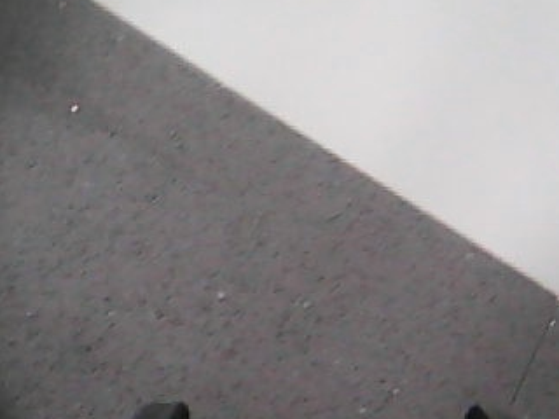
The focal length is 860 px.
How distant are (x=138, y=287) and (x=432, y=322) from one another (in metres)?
0.18

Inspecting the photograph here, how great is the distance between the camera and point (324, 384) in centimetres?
49.9

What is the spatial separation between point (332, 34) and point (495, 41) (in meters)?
0.11

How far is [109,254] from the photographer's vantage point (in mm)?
523

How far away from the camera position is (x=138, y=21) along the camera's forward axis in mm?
633

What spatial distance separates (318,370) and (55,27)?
12.08 inches

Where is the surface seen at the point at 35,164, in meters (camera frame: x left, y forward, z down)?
(0.148, 0.551, -0.027)

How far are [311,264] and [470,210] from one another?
0.11 meters

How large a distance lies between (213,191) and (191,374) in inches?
5.20

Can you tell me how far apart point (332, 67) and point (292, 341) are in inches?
6.93

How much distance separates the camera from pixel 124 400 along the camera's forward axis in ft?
1.54

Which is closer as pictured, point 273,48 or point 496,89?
point 496,89

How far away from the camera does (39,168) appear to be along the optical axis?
550 mm

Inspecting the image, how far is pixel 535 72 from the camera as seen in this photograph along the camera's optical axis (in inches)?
18.77

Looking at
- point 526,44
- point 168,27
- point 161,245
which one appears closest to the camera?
point 526,44

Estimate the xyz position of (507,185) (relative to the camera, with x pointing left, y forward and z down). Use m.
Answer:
(-0.143, 0.539, -0.015)

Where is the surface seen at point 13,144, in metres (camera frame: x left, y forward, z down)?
(0.163, 0.557, -0.040)

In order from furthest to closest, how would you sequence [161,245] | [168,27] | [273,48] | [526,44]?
1. [168,27]
2. [273,48]
3. [161,245]
4. [526,44]

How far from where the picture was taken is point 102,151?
1.865 ft

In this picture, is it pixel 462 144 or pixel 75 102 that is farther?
pixel 75 102

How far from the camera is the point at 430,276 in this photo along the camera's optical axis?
56.2cm

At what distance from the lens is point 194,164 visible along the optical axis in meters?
0.58

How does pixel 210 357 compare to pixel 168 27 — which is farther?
pixel 168 27
